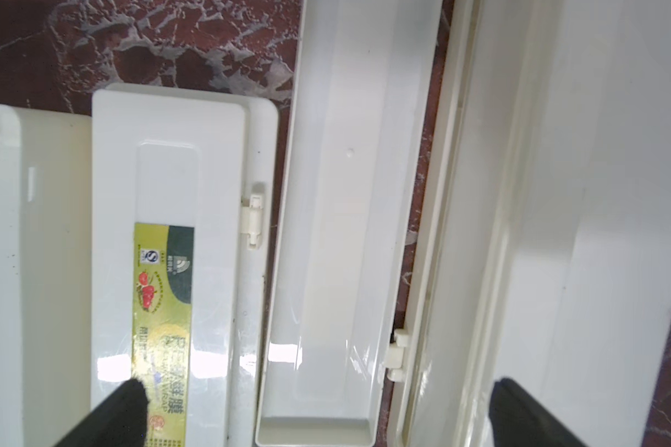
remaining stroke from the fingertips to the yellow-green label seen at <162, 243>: 96 mm
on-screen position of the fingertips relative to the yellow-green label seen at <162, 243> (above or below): below
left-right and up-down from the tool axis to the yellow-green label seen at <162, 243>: 81 mm to the left; 22 mm down
